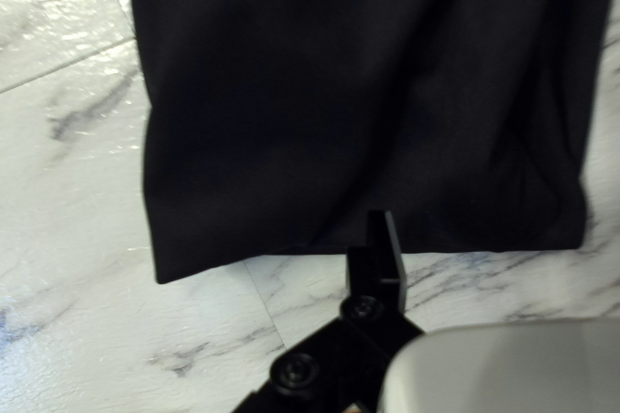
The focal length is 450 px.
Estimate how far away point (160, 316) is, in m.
0.297
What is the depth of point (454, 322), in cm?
29.0
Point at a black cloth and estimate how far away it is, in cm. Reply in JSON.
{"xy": [351, 101], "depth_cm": 20.1}
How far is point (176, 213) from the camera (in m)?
0.221
